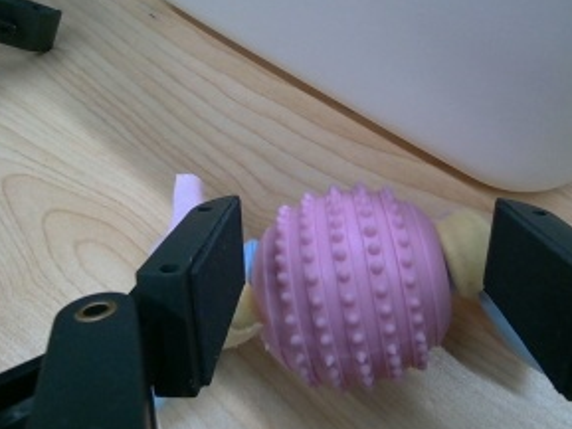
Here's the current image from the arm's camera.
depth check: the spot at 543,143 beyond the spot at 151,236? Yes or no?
No.
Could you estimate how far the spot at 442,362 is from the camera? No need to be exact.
It's about 14 cm away.
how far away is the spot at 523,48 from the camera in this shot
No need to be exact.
It's about 11 cm away.
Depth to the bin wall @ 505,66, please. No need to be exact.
Depth: 12 cm.
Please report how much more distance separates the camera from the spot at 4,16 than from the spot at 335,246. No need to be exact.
The spot at 4,16 is farther by 10 cm.
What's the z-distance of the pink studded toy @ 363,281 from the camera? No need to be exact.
10 cm from the camera.
